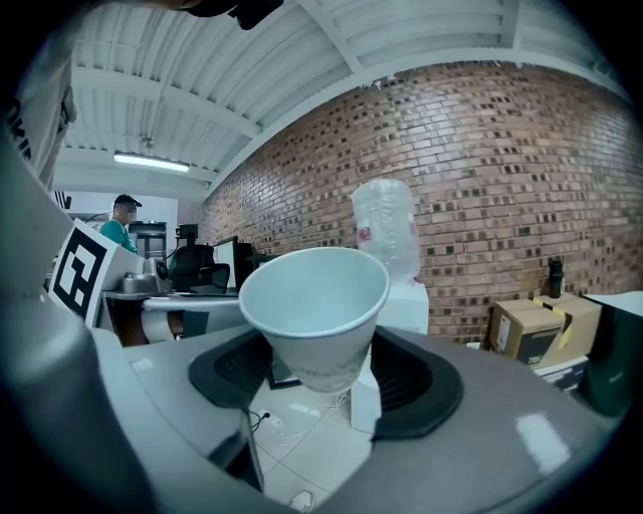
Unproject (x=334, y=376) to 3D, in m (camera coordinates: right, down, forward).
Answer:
(0.006, 0.068, 0.069)

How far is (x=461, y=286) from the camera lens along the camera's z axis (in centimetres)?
63.6

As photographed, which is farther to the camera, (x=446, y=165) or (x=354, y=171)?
(x=354, y=171)

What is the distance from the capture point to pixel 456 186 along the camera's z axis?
0.630m

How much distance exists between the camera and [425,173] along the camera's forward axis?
0.719 metres

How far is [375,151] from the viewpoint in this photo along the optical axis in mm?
873

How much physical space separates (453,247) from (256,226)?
171.0 cm

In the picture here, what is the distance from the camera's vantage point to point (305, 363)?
6.0 cm

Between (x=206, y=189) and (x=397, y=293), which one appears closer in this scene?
(x=397, y=293)

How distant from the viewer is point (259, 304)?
0.075 meters

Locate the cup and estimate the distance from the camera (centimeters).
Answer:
(312,306), 9.8 centimeters

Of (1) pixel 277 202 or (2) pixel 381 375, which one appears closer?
(2) pixel 381 375

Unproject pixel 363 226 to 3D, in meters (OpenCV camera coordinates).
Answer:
(0.162, -0.107, 0.589)

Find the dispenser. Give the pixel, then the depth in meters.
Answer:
(403,306), 0.456 meters

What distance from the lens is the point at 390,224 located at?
518mm

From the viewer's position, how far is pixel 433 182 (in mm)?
700

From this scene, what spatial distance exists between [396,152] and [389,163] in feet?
0.292

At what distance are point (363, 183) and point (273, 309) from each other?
102.6 centimetres

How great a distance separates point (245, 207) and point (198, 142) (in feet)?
4.852
